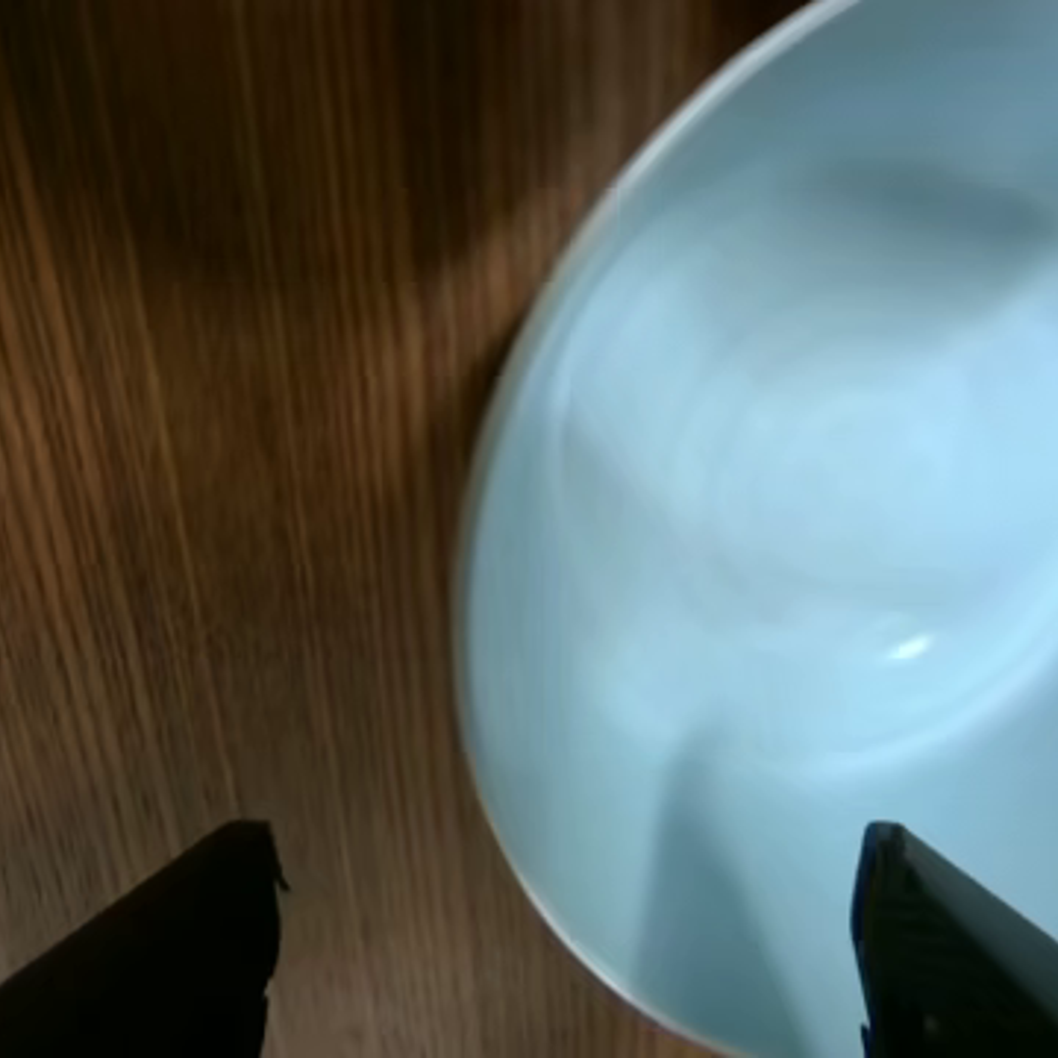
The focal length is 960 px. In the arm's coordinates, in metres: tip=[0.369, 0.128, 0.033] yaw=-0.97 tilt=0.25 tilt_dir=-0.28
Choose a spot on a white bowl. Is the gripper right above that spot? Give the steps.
White bowl: pixel (991, 512)
Going straight down, the gripper lands at: (554, 840)
Error right in the picture: about 0.074 m
Error up in the picture: about 0.021 m
Picture right, in the arm's axes = (cos(yaw), sin(yaw)) = (cos(-0.97), sin(-0.97)) = (0.565, -0.825)
Picture up, in the arm's axes = (-sin(yaw), cos(yaw)) = (0.825, 0.565)
Move = error right * picture right + error up * picture up = 0.074 * (0.565, -0.825) + 0.021 * (0.825, 0.565) = (0.059, -0.049) m
Goal = tip + move = (0.369, 0.128) + (0.059, -0.049) = (0.428, 0.079) m
Distance to move = sqrt(0.059^2 + (-0.049)^2) = 0.077 m
Lined up (within 0.02 m)? 0.077 >= 0.02, so no
